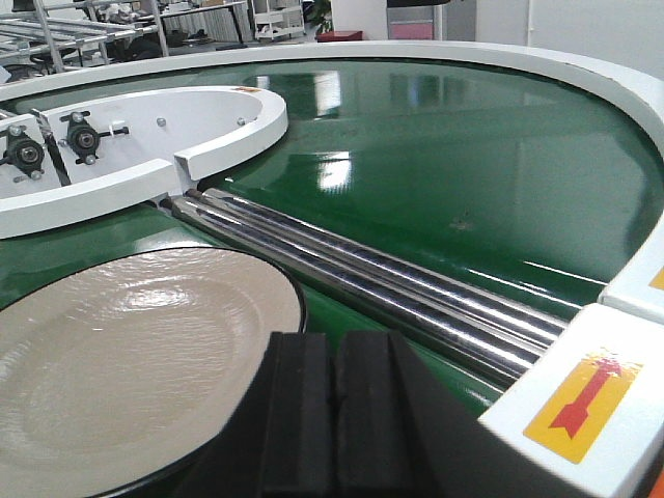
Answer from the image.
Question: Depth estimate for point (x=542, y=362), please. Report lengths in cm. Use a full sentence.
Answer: In camera coordinates, point (x=542, y=362) has a depth of 28.2 centimeters.

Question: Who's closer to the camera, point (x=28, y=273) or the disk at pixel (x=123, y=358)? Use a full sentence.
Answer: When point (x=28, y=273) and the disk at pixel (x=123, y=358) are compared by distance to the camera, the closer is the disk at pixel (x=123, y=358).

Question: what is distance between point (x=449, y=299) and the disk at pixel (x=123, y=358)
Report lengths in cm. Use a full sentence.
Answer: The estimated distance from the disk at pixel (x=123, y=358) to point (x=449, y=299) is 23.3 centimeters.

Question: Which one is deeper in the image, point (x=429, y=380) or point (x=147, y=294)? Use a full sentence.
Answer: Between point (x=429, y=380) and point (x=147, y=294), the one that lies farther from the camera is point (x=147, y=294).

